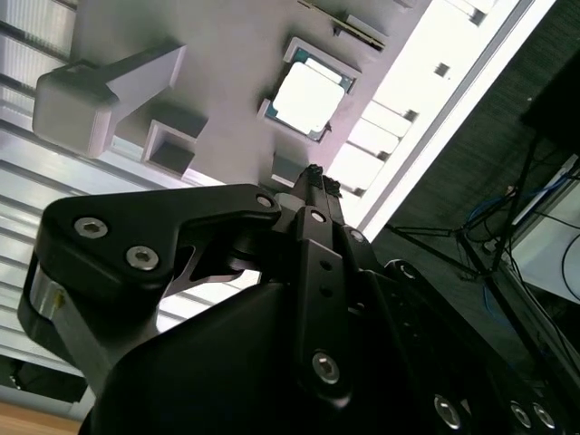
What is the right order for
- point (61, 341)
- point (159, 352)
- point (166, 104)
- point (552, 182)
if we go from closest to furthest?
1. point (159, 352)
2. point (61, 341)
3. point (166, 104)
4. point (552, 182)

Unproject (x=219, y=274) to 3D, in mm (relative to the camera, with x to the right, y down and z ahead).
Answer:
(-21, 18, 108)

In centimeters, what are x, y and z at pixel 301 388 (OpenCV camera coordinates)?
(0.2, 2.8, 5.9)

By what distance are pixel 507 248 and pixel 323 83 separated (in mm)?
1219

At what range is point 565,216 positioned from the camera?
1152 millimetres

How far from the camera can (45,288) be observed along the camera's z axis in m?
0.075

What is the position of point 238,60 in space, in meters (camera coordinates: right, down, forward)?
(-0.037, -0.116, 0.266)

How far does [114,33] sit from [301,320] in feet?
0.899

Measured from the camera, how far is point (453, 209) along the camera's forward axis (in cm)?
131.2

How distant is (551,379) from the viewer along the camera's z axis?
79.6cm

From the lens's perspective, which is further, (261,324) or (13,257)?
(13,257)

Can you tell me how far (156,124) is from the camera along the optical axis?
25.3 centimetres

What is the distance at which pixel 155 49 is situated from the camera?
23.2cm

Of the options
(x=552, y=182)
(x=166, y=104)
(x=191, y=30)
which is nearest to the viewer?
(x=191, y=30)

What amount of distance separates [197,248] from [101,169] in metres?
0.273

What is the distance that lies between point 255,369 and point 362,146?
10.51 inches

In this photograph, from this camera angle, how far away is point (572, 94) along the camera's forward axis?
1061 millimetres

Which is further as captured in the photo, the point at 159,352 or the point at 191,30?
the point at 191,30

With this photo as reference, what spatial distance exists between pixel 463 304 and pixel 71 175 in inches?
63.39

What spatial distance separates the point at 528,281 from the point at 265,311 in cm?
154.0

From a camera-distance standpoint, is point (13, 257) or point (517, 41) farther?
point (13, 257)

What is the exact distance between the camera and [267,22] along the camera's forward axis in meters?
0.252

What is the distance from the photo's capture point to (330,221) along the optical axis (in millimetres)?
126
